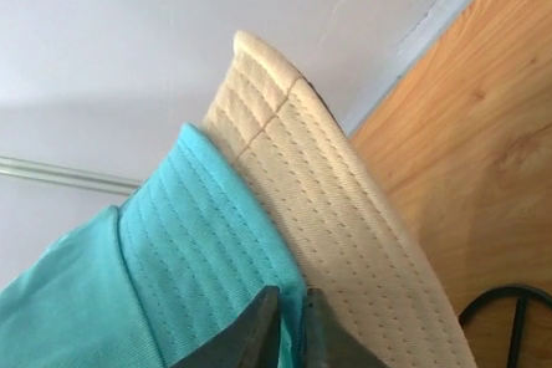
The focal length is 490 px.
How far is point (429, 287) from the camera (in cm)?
14.1
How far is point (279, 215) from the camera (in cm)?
15.7
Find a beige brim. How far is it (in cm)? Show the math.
Pixel: (342, 188)
Edges: (293, 251), (379, 193)
Size in pixels = sqrt((379 - 293)^2 + (251 - 193)^2) = 104 px
Physical size: about 3.3 cm
Depth = focal length * physical size / size in pixels = 490 * 3.3 / 104 = 15.5 cm
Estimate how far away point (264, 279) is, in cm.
15.3
